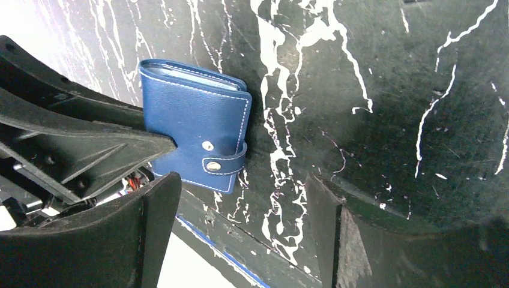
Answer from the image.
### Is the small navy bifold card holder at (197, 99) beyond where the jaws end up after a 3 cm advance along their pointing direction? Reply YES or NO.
YES

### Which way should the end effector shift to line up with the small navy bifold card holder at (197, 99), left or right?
Left

